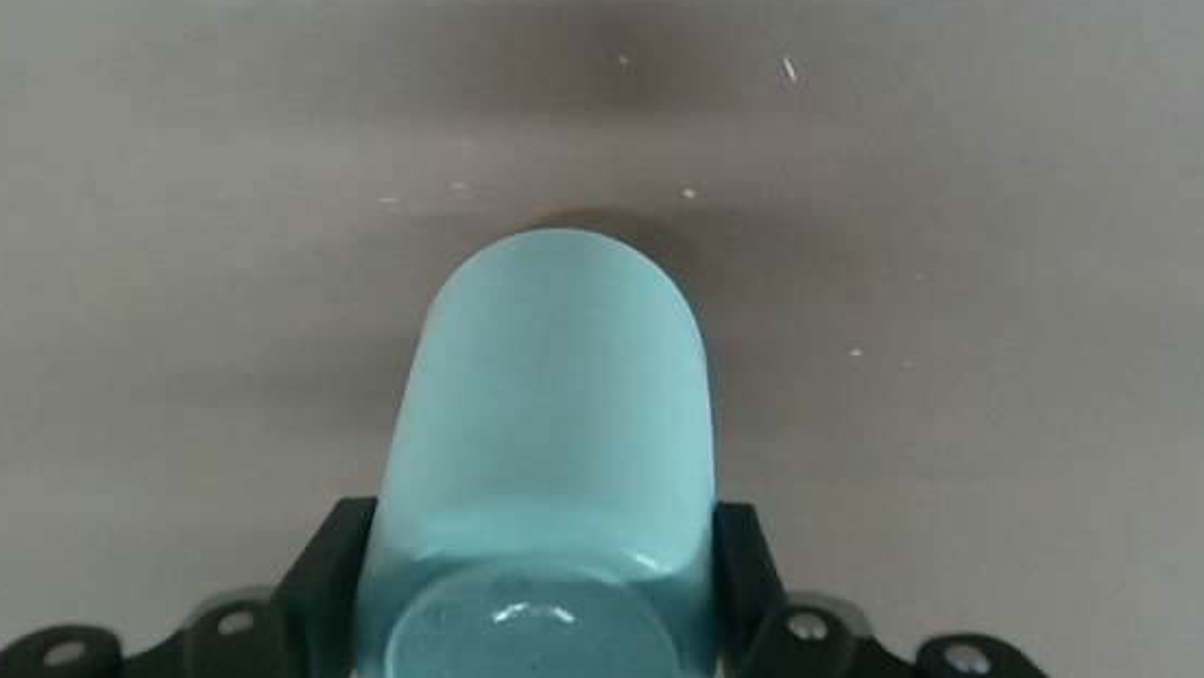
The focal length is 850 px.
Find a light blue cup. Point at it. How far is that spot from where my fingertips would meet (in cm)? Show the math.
Where the fingertips would meet: at (551, 543), depth ≈ 16.4 cm
Light blue cup: at (537, 604), depth ≈ 12.1 cm
Forward = object depth − fingertip depth = 12.1 − 16.4 = -4.3 cm
Right of the fingertips ≈ 0.1 cm
Down from the fingertips ≈ -0.7 cm
Straight-line distance = √(forward² + right² + down²) = √((-4.3)² + 0.1² + (-0.7)²) = 4.4 cm
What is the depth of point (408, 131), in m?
0.206
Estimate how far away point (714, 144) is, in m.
0.207
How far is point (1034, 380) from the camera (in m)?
0.230
